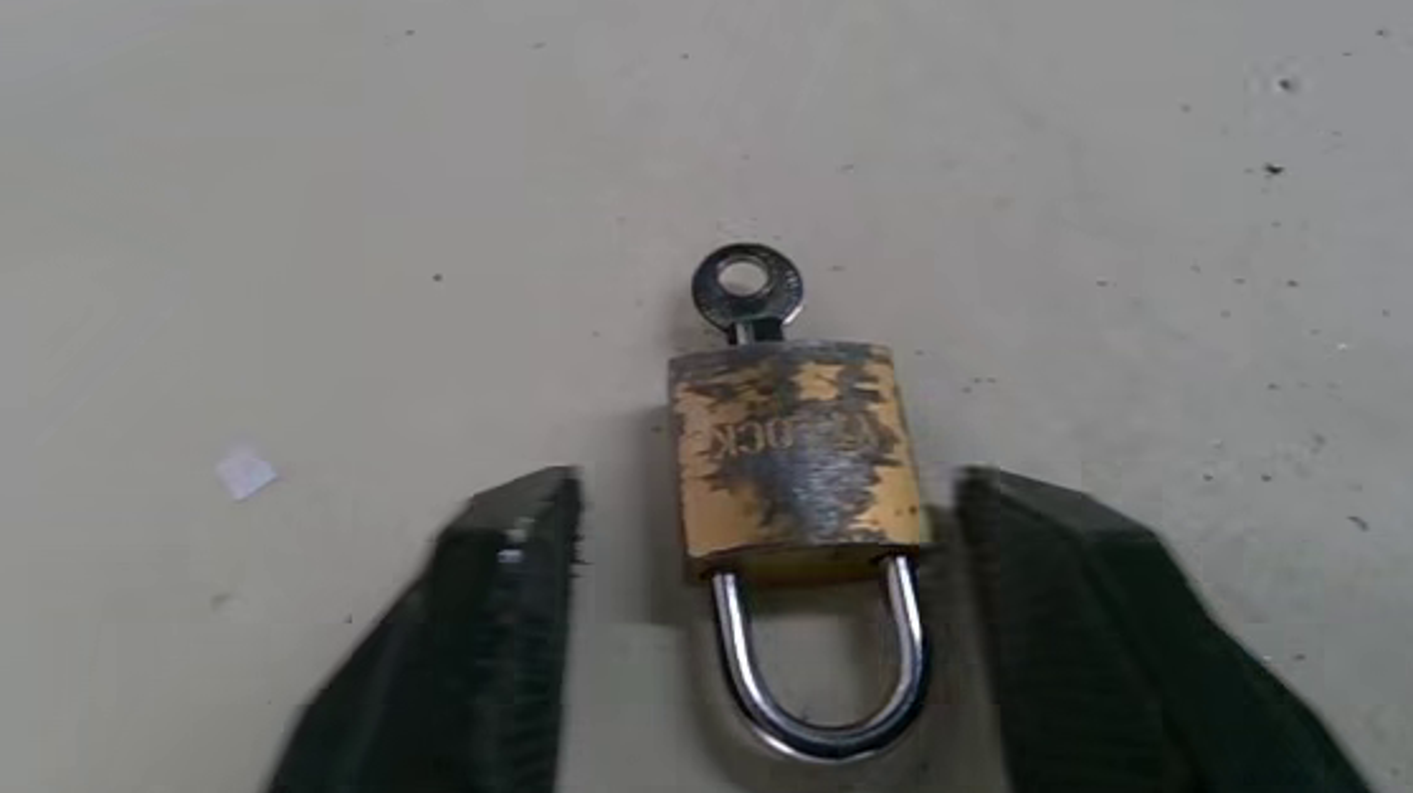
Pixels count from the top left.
How far is the padlock from where the picture was taken? (in centimetres) A rough figure will do. Format: JSON
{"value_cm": 10}
How much jaw opening does the padlock require? (in centimetres) A rough figure will do. Format: JSON
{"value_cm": 2}
